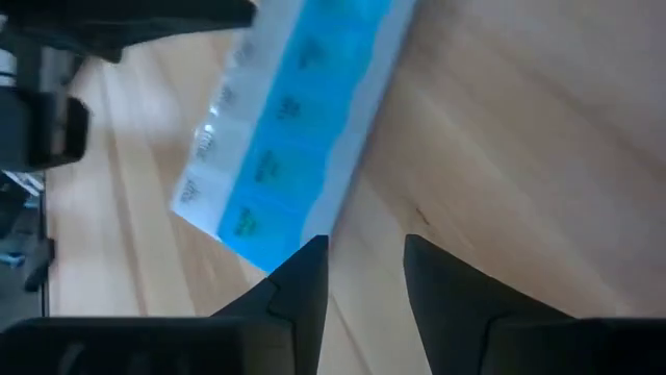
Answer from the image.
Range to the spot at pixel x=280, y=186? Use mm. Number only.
152

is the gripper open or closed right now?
It's open.

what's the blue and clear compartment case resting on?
It's resting on a light wooden surface.

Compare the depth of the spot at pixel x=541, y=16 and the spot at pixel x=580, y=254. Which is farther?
spot at pixel x=541, y=16

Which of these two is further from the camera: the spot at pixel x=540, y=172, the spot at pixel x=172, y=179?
spot at pixel x=172, y=179

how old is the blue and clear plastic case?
I can't tell its age from the photo.

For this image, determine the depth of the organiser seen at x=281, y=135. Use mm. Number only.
152

